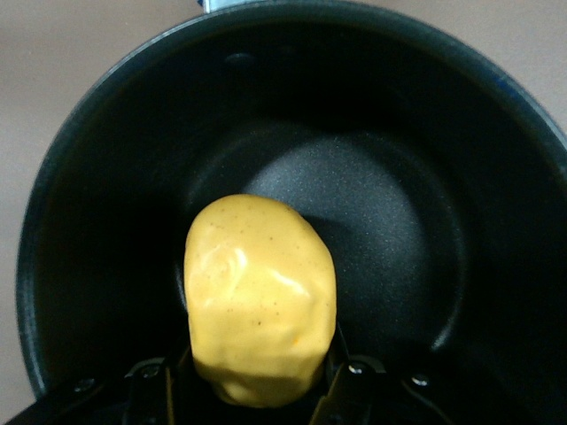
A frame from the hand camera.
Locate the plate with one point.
There isn't a plate in this view.

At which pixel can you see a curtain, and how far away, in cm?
I can't tell, because I don't see any curtain.

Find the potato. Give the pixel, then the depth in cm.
(260, 296), 12.2 cm

